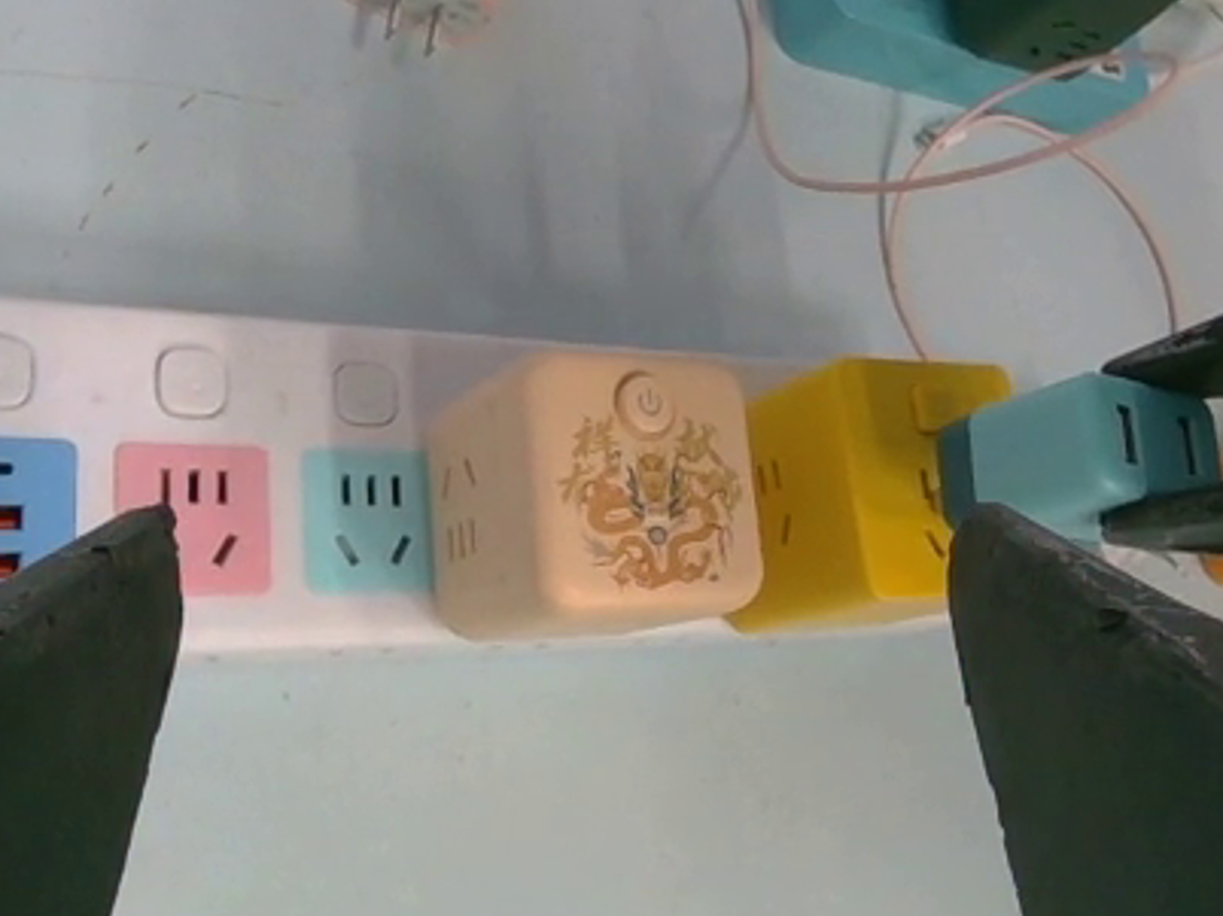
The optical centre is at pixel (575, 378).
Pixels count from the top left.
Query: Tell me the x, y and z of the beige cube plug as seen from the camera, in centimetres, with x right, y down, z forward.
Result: [0.5, 3.2, 26.8]
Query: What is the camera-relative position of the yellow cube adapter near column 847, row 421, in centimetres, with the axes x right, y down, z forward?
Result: [6.4, 1.0, 30.9]
